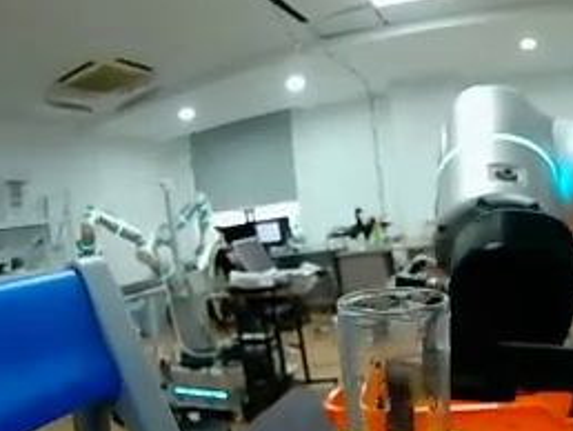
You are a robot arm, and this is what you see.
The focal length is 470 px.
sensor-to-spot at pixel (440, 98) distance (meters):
4.98
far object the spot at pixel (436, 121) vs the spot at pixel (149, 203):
spot at pixel (149, 203)
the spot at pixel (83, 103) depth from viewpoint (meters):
4.49
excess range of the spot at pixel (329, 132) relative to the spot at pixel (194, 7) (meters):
2.58
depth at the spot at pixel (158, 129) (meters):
5.89
